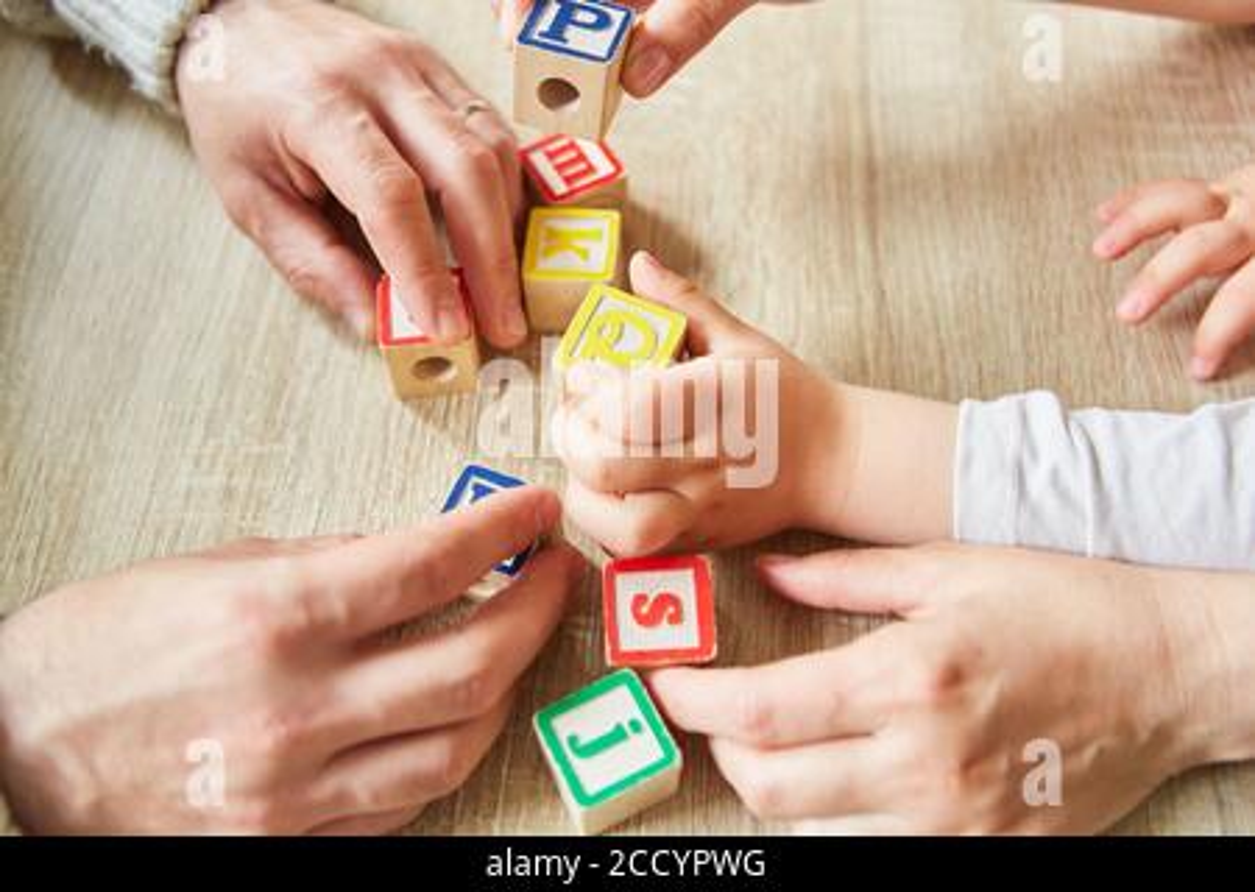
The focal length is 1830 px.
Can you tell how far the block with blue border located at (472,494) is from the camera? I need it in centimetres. 52.9
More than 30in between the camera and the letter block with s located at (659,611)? Nope
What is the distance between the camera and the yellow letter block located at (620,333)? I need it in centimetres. 53.2
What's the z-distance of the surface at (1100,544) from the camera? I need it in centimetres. 51.1
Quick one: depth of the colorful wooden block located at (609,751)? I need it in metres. 0.485
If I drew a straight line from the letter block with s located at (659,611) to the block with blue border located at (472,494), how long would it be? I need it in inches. 2.7
